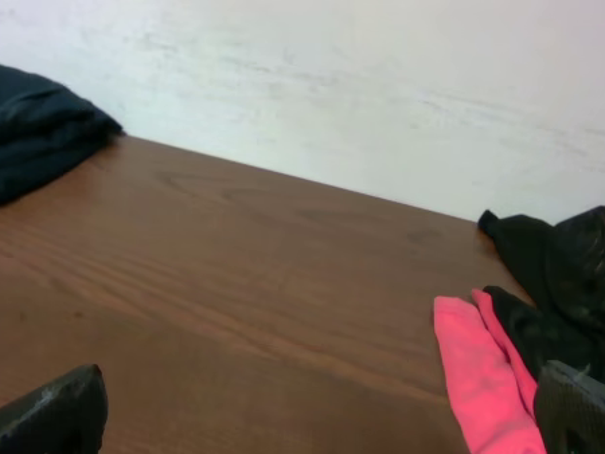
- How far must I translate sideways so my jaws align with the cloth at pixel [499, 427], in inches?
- 4.9 in right
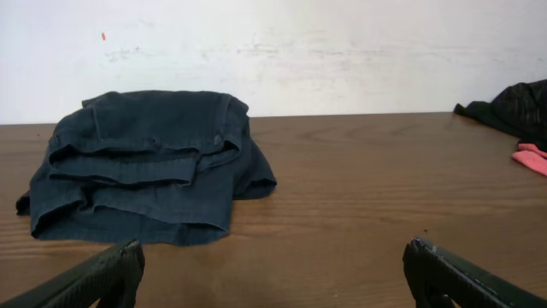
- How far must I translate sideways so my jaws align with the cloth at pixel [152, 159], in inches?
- 6.4 in left
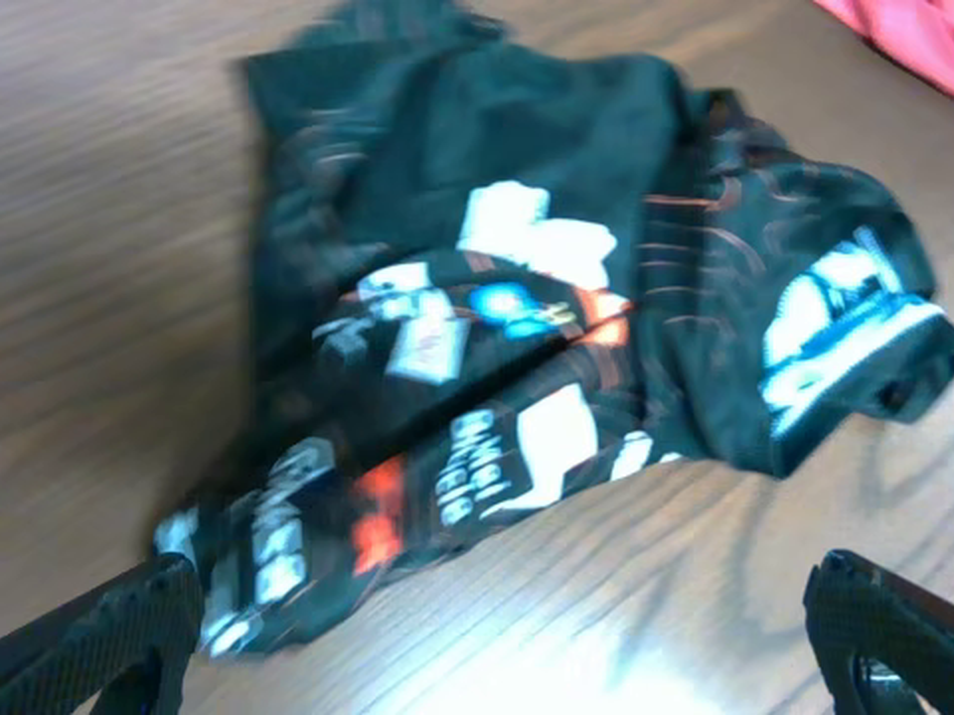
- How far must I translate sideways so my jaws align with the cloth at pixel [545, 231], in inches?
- 0.6 in right
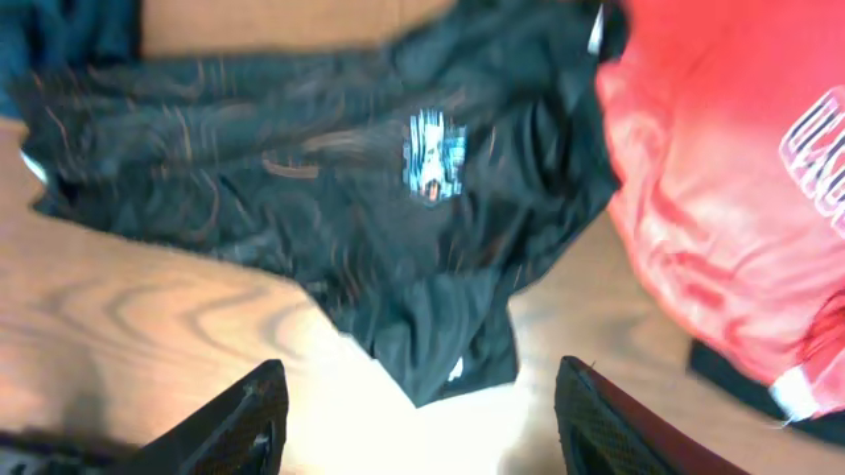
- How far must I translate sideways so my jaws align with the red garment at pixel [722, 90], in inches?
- 9.1 in right
